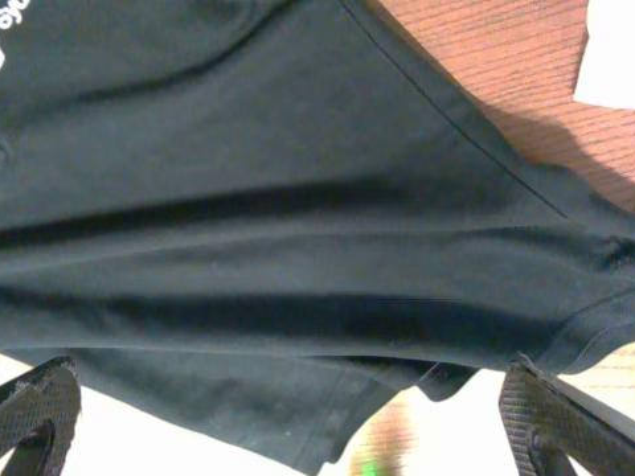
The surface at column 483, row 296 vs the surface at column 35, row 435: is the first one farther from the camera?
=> Yes
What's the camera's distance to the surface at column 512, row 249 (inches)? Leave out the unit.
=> 10.7
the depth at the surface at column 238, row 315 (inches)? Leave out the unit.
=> 11.8
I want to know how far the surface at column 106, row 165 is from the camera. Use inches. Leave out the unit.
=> 10.7
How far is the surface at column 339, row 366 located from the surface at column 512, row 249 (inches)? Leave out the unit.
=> 5.5
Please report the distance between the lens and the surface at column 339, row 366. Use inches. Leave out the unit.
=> 12.2
